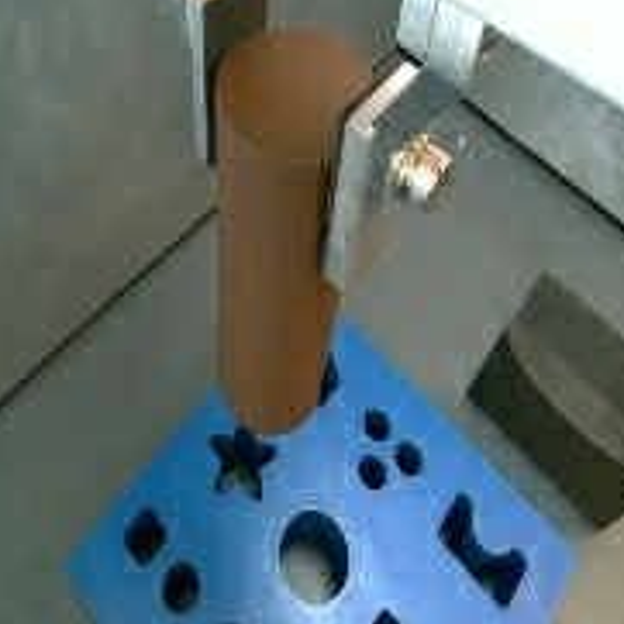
[request] is the point at (432, 256) behind the point at (336, 177) depth-wise
A. No B. Yes
[reply] B.
[request] Estimate how far from the lens the point at (60, 446) is.
A. 391 millimeters B. 753 millimeters C. 1452 millimeters
[reply] A.
[request] Please report the distance between the lens and the point at (594, 205).
A. 583 millimeters B. 945 millimeters
[reply] A.
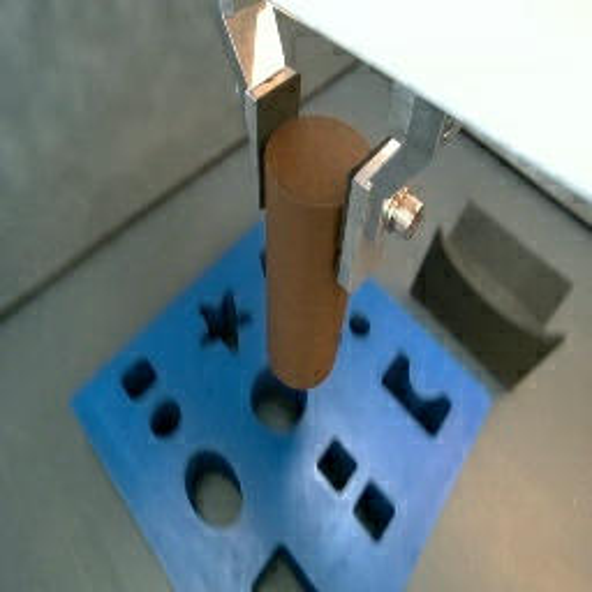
[request] is the point at (280, 489) behind the point at (202, 287) depth-wise
A. No B. Yes
[reply] A.
[request] Estimate how far from the lens the point at (58, 38) is.
A. 337 millimeters B. 208 millimeters
[reply] A.
[request] Please report the distance between the lens and the point at (220, 572).
A. 326 millimeters B. 219 millimeters C. 721 millimeters D. 485 millimeters
[reply] B.
